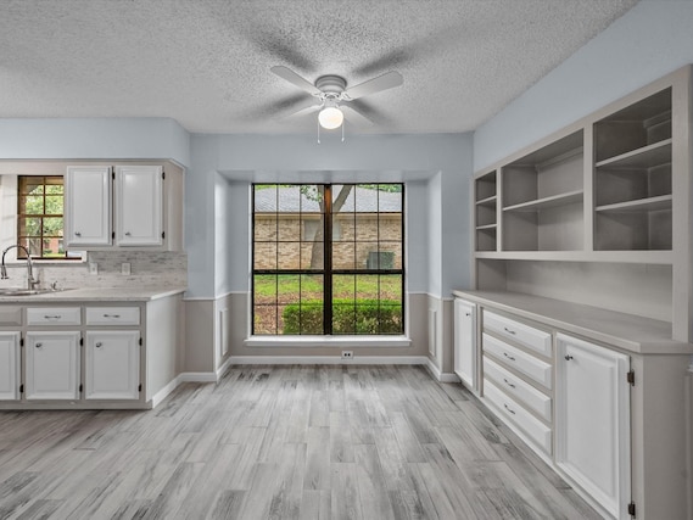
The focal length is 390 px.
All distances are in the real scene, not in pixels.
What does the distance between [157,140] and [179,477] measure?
2781 millimetres

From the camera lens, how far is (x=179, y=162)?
147 inches

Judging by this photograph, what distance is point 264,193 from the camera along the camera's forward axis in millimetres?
4747

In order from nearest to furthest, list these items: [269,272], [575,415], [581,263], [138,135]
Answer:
[575,415] → [581,263] → [138,135] → [269,272]

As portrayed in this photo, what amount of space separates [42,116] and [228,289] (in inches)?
94.1

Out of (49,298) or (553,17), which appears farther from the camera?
(49,298)

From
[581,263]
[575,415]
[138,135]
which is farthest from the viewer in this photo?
[138,135]

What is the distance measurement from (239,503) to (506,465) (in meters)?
1.58

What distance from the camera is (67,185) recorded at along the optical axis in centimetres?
349

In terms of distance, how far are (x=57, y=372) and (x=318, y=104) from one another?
3020 mm

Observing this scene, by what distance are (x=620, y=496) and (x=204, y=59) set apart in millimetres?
3206

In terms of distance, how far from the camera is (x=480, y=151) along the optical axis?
3.94 meters

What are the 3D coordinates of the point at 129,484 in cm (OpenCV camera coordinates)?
(-122, 126, 217)

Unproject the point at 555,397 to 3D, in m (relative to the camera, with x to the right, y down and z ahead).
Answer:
(1.17, 0.77, 2.27)

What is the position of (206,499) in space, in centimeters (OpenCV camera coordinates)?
(-74, 126, 205)

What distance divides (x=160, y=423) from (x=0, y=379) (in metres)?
1.39

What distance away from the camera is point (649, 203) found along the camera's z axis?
1945 mm

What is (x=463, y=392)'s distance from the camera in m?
3.72

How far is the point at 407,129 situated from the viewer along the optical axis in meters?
3.94

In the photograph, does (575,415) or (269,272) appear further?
(269,272)

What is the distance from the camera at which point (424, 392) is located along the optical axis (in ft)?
12.2

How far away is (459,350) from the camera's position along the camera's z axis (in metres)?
3.84

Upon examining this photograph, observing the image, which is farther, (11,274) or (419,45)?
(11,274)
